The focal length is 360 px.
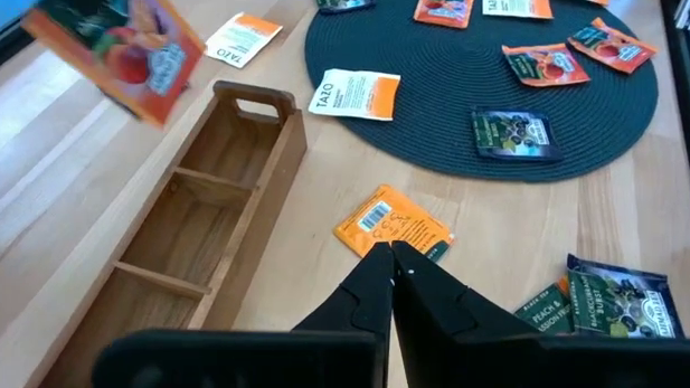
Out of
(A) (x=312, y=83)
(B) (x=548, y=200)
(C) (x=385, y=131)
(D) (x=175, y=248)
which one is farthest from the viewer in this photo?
(A) (x=312, y=83)

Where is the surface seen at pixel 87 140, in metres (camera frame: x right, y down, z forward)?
(-0.252, -0.053, 0.351)

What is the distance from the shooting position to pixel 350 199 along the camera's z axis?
31.1 centimetres

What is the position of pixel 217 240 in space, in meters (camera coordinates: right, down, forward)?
(-0.100, 0.037, 0.283)

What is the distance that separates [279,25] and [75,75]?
9.37 inches

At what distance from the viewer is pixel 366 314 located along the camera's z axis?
0.205ft

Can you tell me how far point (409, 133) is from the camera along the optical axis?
0.348 m

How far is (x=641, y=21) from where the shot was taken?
44.8 centimetres

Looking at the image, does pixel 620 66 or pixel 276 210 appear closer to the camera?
pixel 276 210

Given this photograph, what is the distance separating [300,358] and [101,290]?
0.241 meters

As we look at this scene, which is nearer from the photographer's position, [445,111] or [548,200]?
[548,200]

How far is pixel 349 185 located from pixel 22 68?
0.405m

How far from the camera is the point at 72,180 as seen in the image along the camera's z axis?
0.325 meters

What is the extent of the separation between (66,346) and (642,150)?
18.79 inches

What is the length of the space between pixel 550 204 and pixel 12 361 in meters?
0.420

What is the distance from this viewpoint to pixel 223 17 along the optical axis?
45.9 centimetres

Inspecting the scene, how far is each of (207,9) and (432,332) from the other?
0.524 m

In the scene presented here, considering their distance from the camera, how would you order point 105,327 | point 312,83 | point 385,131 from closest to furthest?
point 105,327, point 385,131, point 312,83

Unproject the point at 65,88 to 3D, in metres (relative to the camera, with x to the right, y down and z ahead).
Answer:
(-0.305, -0.115, 0.390)

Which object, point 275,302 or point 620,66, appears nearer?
point 275,302

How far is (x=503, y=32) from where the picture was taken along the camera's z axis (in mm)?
430

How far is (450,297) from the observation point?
6.9cm

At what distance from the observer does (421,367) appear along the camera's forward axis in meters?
0.067
